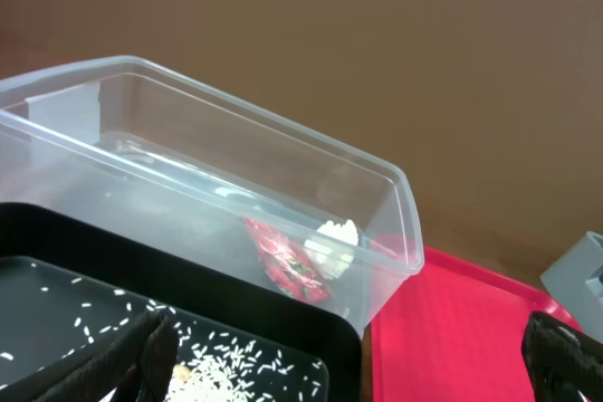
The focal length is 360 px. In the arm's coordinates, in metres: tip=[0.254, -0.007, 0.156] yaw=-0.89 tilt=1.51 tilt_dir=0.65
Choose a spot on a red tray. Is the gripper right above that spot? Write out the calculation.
Red tray: at (450, 322)
Where the gripper would land: below the image
Offset right in the image ~ 0.191 m
Offset up in the image ~ 0.208 m
Image right, in the arm's axes = (cos(yaw), sin(yaw)) = (cos(-0.89), sin(-0.89)) = (0.629, -0.777)
Image up, in the arm's axes = (-sin(yaw), cos(yaw)) = (0.777, 0.629)
Move = offset right * image right + offset up * image up = 0.191 * (0.629, -0.777) + 0.208 * (0.777, 0.629) = (0.282, -0.018) m
New position = tip + move = (0.254, -0.007) + (0.282, -0.018) = (0.536, -0.025) m
Distance to move = sqrt(0.282**2 + (-0.018)**2) = 0.283 m
Lined up (within 0.02 m)? 0.283 >= 0.02, so no
